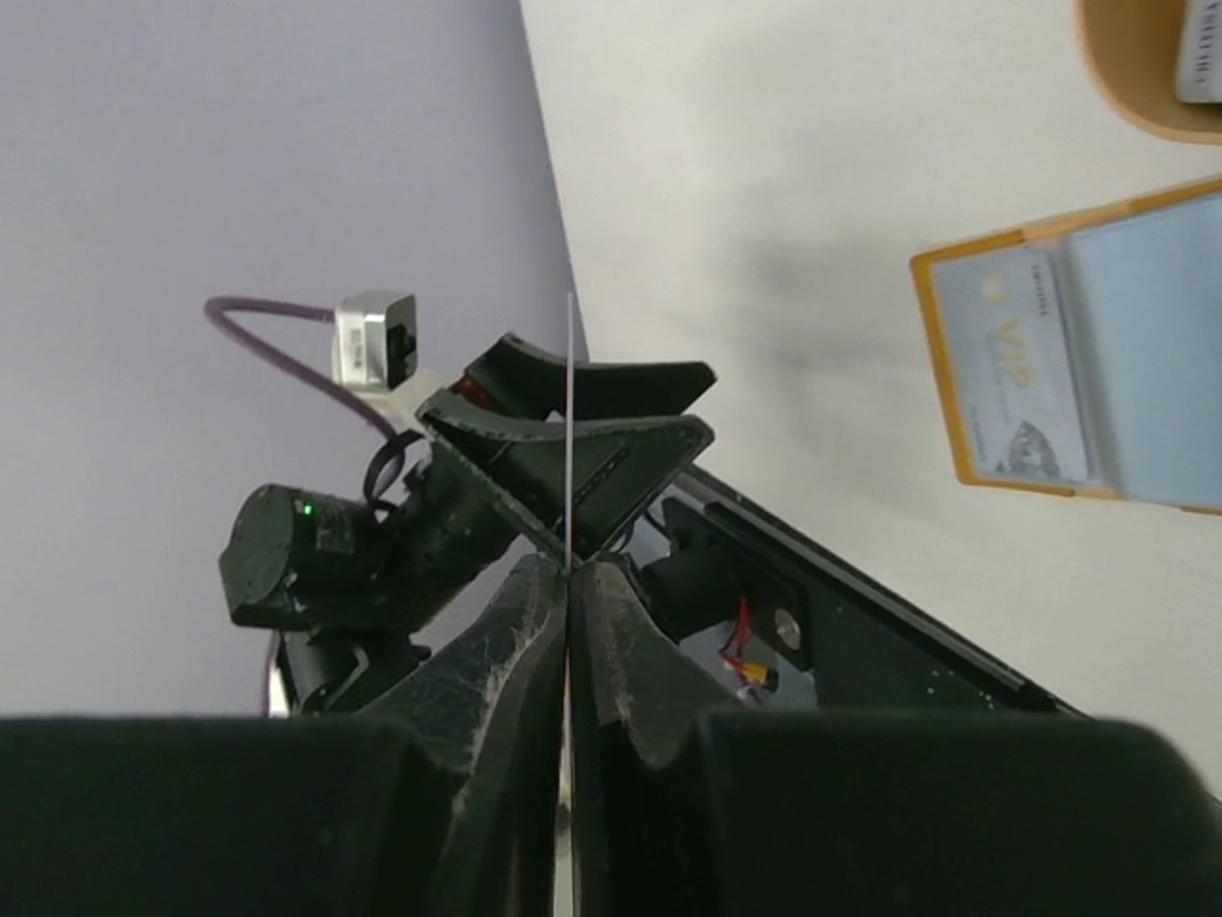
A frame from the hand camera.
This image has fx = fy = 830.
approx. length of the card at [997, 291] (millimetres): 91
